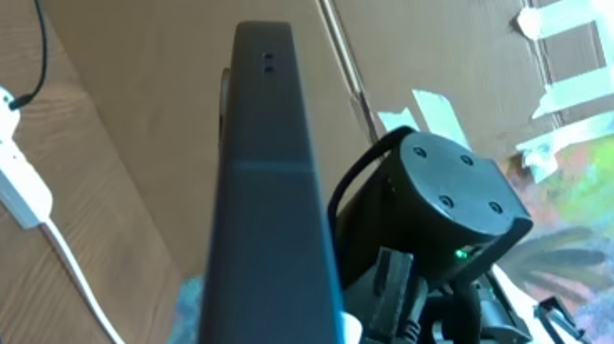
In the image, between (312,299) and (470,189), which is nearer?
(312,299)

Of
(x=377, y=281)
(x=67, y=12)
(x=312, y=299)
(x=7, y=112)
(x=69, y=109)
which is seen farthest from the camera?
(x=67, y=12)

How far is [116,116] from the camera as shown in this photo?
3.125ft

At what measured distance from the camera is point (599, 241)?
1.139 m

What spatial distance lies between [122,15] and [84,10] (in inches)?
2.60

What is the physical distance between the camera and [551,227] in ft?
3.671

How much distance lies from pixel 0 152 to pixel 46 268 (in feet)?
0.450

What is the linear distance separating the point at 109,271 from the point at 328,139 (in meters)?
0.466

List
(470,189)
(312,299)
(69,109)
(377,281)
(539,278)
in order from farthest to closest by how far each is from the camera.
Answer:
1. (539,278)
2. (69,109)
3. (470,189)
4. (377,281)
5. (312,299)

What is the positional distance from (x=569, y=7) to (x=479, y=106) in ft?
0.680

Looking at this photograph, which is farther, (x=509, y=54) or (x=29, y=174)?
(x=509, y=54)

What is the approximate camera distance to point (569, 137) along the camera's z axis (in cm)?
106.5

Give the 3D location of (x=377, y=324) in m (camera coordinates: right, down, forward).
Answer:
(0.021, 0.047, 0.167)

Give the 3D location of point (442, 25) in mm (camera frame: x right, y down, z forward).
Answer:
(222, -244, 973)

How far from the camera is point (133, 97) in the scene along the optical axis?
37.23 inches

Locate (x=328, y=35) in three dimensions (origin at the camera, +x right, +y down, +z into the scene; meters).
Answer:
(0.033, -0.230, 0.954)

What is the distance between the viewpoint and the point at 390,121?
1012 mm

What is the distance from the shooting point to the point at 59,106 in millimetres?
785

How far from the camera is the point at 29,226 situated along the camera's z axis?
552 mm

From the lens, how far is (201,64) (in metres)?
0.942

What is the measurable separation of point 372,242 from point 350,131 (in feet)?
2.563

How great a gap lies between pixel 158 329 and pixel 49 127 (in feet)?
1.137

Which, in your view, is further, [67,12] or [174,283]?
[174,283]
